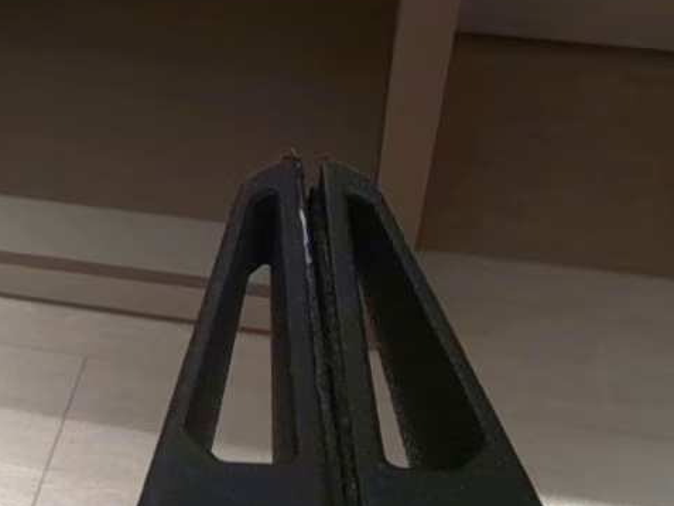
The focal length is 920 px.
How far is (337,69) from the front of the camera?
1.074 m

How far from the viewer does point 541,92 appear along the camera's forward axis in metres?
1.179

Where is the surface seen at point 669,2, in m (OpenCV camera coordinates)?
(0.406, -0.312, 1.187)

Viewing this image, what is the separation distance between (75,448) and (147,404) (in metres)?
0.077

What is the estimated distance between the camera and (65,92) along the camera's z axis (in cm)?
102.3

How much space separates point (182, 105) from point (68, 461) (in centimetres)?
41.7

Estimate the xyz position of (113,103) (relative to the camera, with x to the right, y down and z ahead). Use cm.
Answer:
(-25.3, -16.9, 101.7)

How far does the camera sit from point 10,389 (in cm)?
85.2

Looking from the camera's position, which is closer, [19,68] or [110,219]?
[110,219]

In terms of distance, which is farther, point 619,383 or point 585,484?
point 619,383

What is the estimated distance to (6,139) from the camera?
38.16 inches

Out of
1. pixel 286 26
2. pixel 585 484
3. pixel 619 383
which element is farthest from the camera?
pixel 286 26

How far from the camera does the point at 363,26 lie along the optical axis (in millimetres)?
1130

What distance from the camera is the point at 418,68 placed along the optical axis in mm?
674

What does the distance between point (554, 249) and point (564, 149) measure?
6.31 inches

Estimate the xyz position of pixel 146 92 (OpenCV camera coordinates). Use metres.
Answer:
(-0.218, -0.184, 1.031)

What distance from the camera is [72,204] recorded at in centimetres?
91.5

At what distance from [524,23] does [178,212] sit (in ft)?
1.866

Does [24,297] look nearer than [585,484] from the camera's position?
No

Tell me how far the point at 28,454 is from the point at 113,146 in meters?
0.341

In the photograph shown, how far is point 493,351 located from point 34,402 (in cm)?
44.4

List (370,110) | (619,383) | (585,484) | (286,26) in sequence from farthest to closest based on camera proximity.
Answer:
(286,26)
(370,110)
(619,383)
(585,484)

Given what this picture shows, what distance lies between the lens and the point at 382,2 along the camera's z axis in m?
1.153
